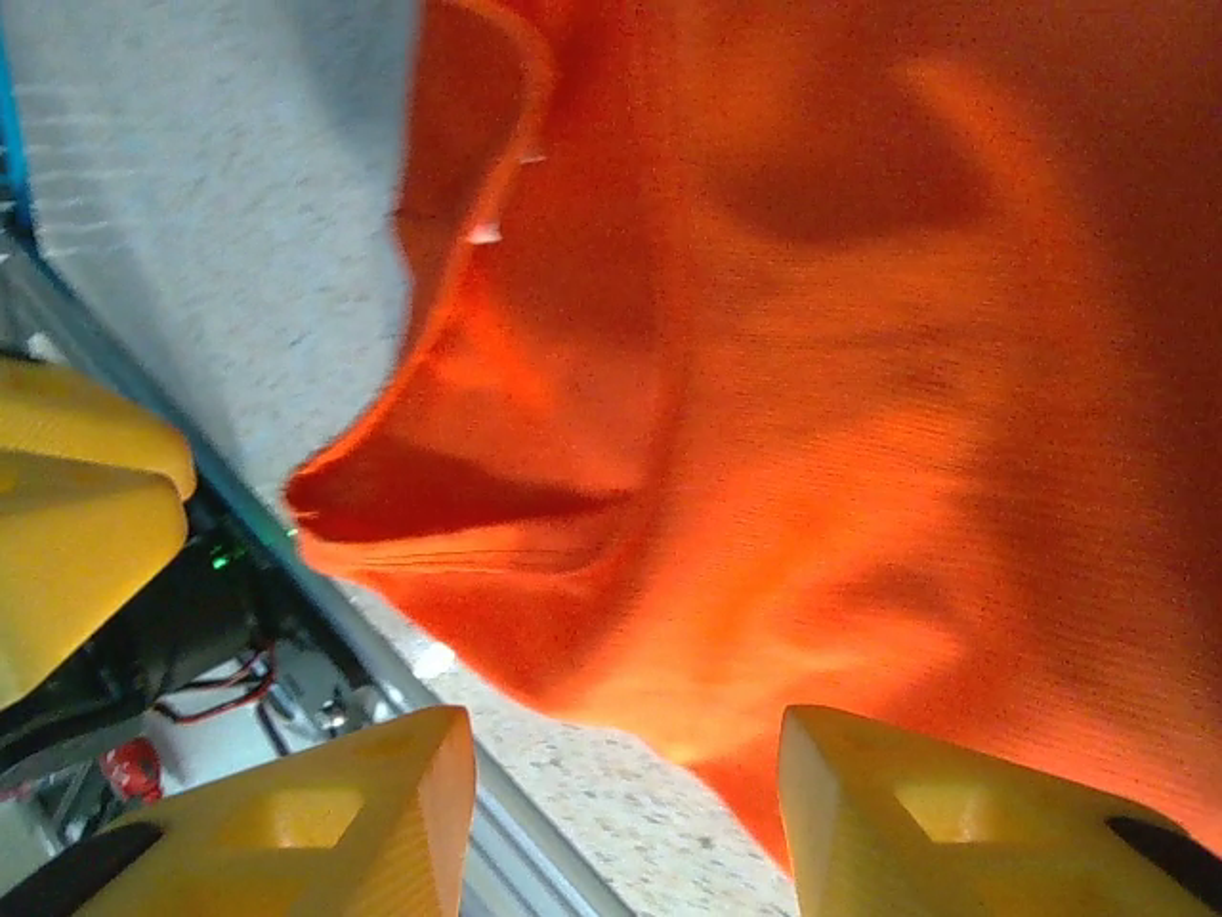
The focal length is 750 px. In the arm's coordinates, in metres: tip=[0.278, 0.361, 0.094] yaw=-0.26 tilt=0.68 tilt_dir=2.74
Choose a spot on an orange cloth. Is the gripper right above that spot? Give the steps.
Orange cloth: at (816, 396)
Spot straight below the gripper: (796, 590)
Error right in the image ≈ 0.001 m
Error up in the image ≈ 0.034 m
Image right, in the arm's axes = (cos(yaw), sin(yaw)) = (cos(-0.26), sin(-0.26)) = (0.966, -0.257)
Image up, in the arm's axes = (-sin(yaw), cos(yaw)) = (0.257, 0.966)
Move = error right * image right + error up * image up = 0.001 * (0.966, -0.257) + 0.034 * (0.257, 0.966) = (0.010, 0.033) m
Target = tip + move = (0.278, 0.361) + (0.010, 0.033) = (0.288, 0.394) m
Distance to move = sqrt(0.010^2 + 0.033^2) = 0.034 m
Lined up (within 0.02 m)? 0.034 >= 0.02, so no
